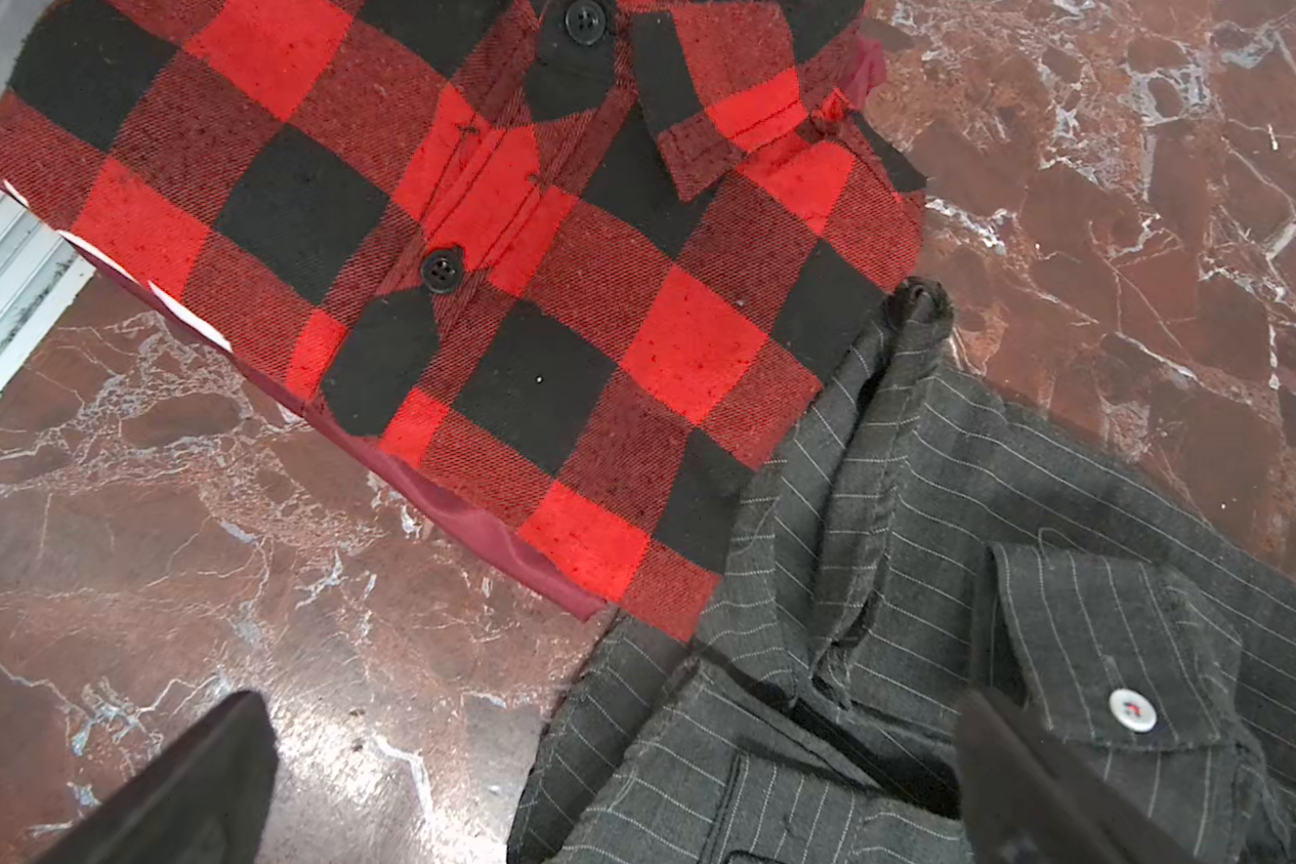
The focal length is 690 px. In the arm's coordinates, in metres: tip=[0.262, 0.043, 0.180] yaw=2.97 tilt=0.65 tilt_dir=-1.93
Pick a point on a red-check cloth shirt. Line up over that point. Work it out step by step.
Red-check cloth shirt: at (540, 229)
Going straight down, the gripper lands at: (547, 576)
Error right in the image: about -0.005 m
Error up in the image: about 0.104 m
Image right, in the arm's axes = (cos(yaw), sin(yaw)) = (cos(2.97), sin(2.97)) = (-0.985, 0.171)
Image up, in the arm's axes = (-sin(yaw), cos(yaw)) = (-0.171, -0.985)
Move = error right * image right + error up * image up = -0.005 * (-0.985, 0.171) + 0.104 * (-0.171, -0.985) = (-0.013, -0.103) m
Target = tip + move = (0.262, 0.043) + (-0.013, -0.103) = (0.249, -0.060) m
Length of the move = sqrt((-0.013)^2 + (-0.103)^2) = 0.104 m
Lined up before the move (within 0.02 m)? 0.104 >= 0.02, so no
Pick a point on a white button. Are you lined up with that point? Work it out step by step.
White button: at (1134, 711)
Going straight down, the gripper lands at: (547, 576)
Error right in the image: about 0.174 m
Error up in the image: about -0.035 m
Image right, in the arm's axes = (cos(yaw), sin(yaw)) = (cos(2.97), sin(2.97)) = (-0.985, 0.171)
Image up, in the arm's axes = (-sin(yaw), cos(yaw)) = (-0.171, -0.985)
Move = error right * image right + error up * image up = 0.174 * (-0.985, 0.171) + (-0.035) * (-0.171, -0.985) = (-0.165, 0.064) m
Target = tip + move = (0.262, 0.043) + (-0.165, 0.064) = (0.097, 0.107) m
Length of the move = sqrt((-0.165)^2 + 0.064^2) = 0.177 m
Lined up (within 0.02 m)? 0.177 >= 0.02, so no
